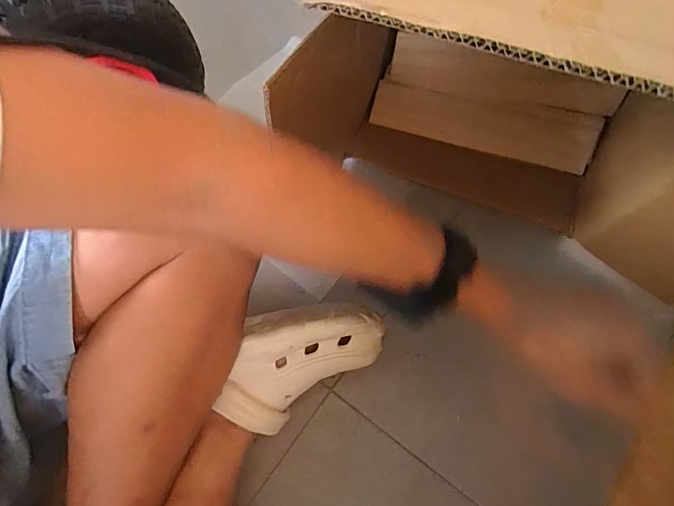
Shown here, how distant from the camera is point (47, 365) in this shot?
1.059ft

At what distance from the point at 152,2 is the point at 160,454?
43.0cm

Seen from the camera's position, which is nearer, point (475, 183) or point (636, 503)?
point (636, 503)

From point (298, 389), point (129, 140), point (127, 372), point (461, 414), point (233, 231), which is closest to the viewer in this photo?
point (129, 140)

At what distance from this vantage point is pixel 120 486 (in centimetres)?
32.9

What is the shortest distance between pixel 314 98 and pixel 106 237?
32.5 centimetres

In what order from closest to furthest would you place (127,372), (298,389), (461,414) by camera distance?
(127,372), (298,389), (461,414)

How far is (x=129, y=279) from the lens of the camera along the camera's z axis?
0.315m

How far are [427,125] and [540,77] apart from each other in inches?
6.02

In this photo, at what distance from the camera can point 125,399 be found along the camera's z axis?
31.0 cm

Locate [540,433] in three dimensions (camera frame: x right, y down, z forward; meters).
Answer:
(0.218, 0.194, 0.441)

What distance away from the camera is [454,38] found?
0.713 ft

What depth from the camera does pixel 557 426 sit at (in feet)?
1.436

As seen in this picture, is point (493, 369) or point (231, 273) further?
point (493, 369)

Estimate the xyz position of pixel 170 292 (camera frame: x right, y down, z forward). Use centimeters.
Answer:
(-12.6, 3.0, 31.1)

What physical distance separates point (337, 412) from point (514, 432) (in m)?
0.195

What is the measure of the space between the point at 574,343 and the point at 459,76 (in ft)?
1.293

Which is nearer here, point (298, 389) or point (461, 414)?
point (298, 389)

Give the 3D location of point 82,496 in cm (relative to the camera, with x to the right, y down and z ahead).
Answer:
(-20.2, 19.3, 32.6)

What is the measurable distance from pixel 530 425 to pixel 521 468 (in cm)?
4.4

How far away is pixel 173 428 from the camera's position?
0.336m

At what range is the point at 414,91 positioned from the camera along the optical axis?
573 mm

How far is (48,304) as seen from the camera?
0.950 feet
